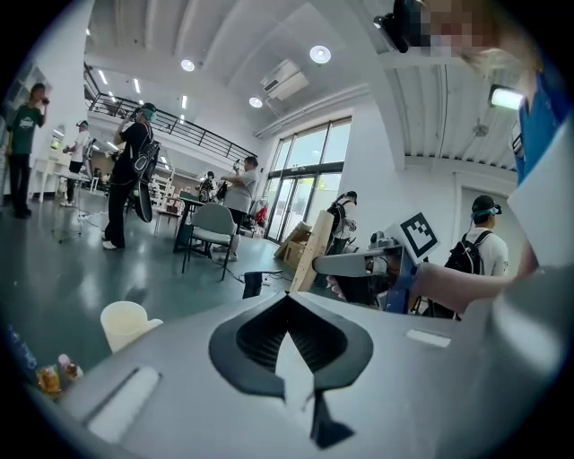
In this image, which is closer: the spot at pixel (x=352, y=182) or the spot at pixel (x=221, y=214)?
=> spot at pixel (x=221, y=214)
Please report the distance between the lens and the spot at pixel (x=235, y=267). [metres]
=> 1.79
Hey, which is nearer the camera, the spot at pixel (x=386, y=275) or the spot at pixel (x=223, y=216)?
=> spot at pixel (x=386, y=275)
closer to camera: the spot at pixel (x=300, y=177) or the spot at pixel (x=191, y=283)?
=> spot at pixel (x=191, y=283)
